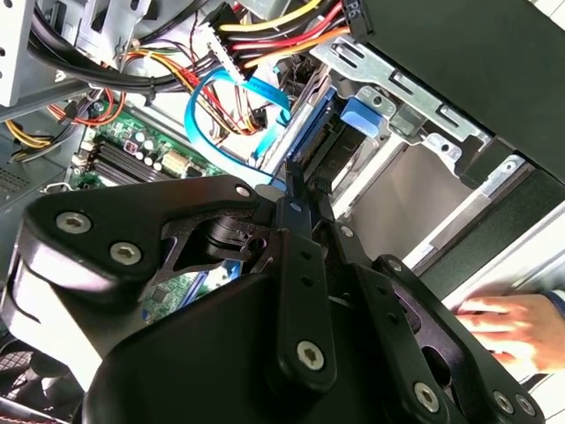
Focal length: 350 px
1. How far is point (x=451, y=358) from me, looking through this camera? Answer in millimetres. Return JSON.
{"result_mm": 92}
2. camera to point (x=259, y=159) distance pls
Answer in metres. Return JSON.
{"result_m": 0.240}
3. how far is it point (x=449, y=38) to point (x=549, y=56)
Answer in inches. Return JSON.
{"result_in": 1.3}
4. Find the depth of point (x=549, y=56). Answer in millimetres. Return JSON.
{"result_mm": 115}
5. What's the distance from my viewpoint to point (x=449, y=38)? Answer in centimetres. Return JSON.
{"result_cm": 11.5}
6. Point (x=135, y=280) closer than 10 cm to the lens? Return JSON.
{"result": true}
